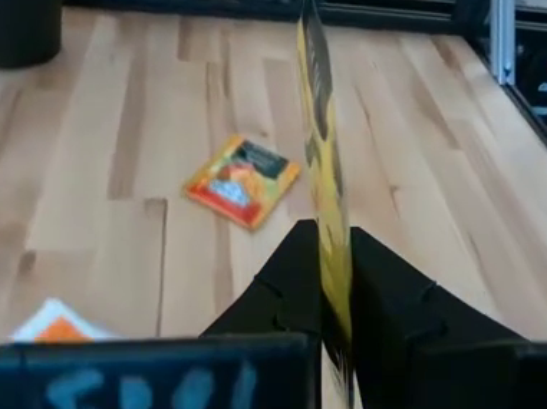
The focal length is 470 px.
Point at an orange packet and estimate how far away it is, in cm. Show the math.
Pixel: (240, 185)
Edge pixels: (208, 162), (277, 199)
Span in the image = sqrt((277 - 208)^2 + (199 - 162)^2) = 78 px
Physical span: about 6.3 cm
Depth = focal length * physical span / span in the image = 470 * 6.3 / 78 = 38.0 cm
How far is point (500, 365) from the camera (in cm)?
4.1
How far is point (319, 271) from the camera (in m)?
0.08
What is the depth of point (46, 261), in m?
0.29
